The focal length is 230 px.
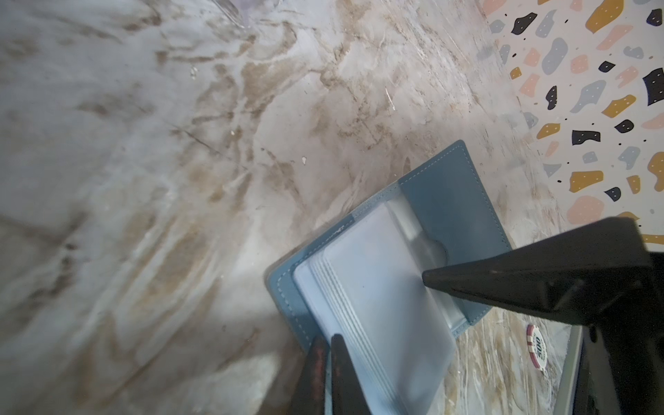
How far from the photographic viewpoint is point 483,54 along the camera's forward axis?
0.410 metres

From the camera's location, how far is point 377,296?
0.371ft

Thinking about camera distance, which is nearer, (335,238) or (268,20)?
(335,238)

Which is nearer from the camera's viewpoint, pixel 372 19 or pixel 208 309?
pixel 208 309

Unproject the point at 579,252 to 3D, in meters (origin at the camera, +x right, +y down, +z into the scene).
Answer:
(0.098, 0.012, 0.091)

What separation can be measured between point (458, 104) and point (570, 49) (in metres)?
0.441

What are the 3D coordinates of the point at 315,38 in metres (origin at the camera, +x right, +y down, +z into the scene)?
(-0.008, -0.109, 0.153)

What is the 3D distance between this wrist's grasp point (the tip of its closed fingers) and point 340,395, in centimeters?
2.9

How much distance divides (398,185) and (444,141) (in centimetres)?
12.1

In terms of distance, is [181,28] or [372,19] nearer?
[181,28]

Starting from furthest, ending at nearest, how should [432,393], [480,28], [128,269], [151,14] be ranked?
[480,28] > [432,393] > [151,14] > [128,269]

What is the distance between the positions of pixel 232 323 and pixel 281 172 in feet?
0.211

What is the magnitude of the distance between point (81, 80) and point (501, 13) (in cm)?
78.0

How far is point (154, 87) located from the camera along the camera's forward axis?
0.090 meters

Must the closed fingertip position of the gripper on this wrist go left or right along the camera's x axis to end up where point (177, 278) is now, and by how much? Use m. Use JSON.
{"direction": "left", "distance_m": 0.051}

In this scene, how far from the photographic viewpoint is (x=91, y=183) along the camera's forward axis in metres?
0.073

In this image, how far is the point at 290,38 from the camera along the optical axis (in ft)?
0.457

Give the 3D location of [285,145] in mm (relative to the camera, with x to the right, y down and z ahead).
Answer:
(-21, -34, 119)

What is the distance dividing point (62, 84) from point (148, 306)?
0.072m

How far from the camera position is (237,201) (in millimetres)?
98

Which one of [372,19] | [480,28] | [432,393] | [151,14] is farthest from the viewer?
[480,28]

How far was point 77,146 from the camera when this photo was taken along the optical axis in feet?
0.240

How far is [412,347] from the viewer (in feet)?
0.390

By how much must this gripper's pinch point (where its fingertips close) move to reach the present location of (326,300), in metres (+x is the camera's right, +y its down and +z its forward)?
(0.000, -0.018, 0.007)

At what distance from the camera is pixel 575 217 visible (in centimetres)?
52.3

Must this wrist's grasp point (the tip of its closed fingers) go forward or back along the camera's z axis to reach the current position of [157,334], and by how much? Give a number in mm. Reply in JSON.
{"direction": "back", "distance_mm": 20}
